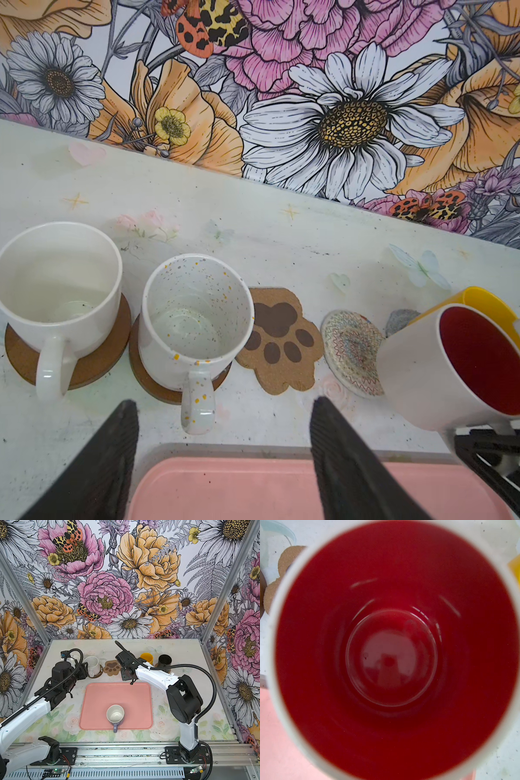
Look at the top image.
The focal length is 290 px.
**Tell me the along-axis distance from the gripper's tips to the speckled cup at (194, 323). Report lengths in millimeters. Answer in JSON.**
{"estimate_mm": 184}

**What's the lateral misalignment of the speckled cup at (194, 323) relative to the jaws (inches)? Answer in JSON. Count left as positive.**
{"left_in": 1.2}

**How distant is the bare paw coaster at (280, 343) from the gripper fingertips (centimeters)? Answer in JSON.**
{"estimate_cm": 26.3}

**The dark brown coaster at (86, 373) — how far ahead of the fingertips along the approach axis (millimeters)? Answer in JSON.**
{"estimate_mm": 130}

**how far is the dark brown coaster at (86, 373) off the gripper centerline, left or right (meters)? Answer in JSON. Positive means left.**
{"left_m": 0.124}

